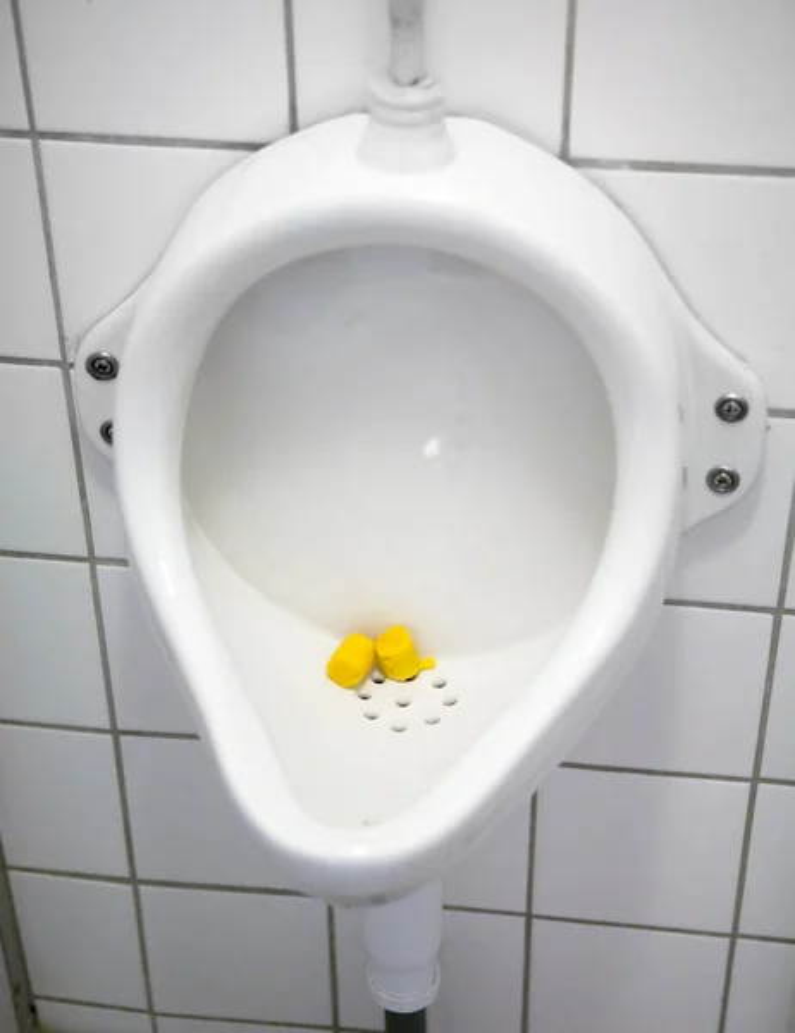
Operator: Say the depth of the white ceramic urinal @ (406, 474). Roughly is fine.
Robot: Around 113 cm
Operator: What distance separates the urinal rim from the camera? Roughly is fine.
Robot: Around 106 cm
Operator: Work out how far the point at (312, 200) is from the camera's viewpoint. Roughly is fine.
Robot: Around 101 cm
Operator: Quick one: depth of the point at (558, 527)? Roughly is fine.
Robot: Around 112 cm
Operator: Please estimate how far the urinal rim @ (172, 562) lies from the white ceramic urinal @ (406, 474). Roughly is fine.
Robot: Around 16 cm
Operator: I'd like to know the distance between the point at (558, 527) and the point at (150, 396). Roughly is fine.
Robot: Around 24 cm
Operator: How far do you reckon the point at (424, 682) is from the point at (312, 200)? Roughly is fine.
Robot: Around 30 cm
